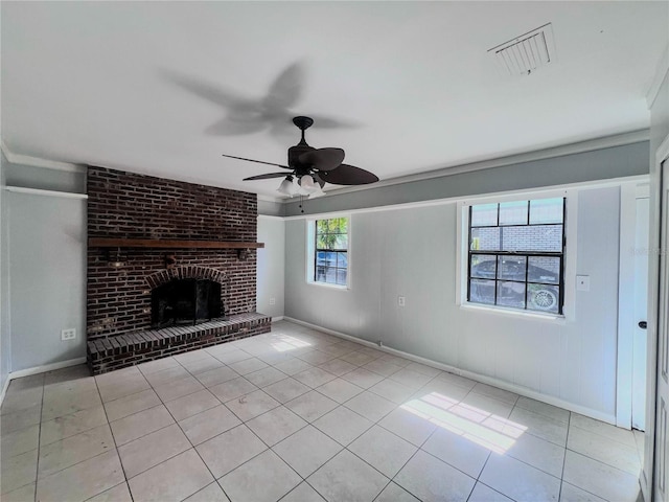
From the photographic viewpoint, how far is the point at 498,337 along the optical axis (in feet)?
10.3

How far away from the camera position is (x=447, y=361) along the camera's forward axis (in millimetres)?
3516

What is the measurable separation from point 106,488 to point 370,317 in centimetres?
328

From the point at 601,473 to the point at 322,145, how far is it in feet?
10.8

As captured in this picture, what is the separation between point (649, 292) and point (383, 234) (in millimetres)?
2740

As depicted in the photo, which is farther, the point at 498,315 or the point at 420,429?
the point at 498,315

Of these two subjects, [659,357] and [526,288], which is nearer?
[659,357]

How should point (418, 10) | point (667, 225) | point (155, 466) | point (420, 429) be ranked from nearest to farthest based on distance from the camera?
point (418, 10)
point (667, 225)
point (155, 466)
point (420, 429)

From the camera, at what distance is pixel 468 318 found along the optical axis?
334 cm

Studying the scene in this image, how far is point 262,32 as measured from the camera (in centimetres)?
134

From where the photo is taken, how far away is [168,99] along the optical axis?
1.97 metres

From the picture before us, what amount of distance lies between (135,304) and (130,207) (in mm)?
1353

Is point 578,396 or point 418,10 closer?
point 418,10

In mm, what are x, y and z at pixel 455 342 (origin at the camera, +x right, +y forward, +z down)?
(1460, 3449, 1106)

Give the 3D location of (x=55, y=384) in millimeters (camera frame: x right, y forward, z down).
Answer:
(-2990, 3061, 1430)

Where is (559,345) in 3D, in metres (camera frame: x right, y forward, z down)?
(2.18, 2.76, 0.92)

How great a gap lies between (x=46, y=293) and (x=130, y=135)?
7.65 feet

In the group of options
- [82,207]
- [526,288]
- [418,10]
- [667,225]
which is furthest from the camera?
[82,207]

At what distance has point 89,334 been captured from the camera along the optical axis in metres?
3.64

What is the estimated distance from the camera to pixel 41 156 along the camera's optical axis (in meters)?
3.23

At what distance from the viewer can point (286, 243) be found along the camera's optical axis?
5.84m

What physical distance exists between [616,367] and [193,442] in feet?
11.8

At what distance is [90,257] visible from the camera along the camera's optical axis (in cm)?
364
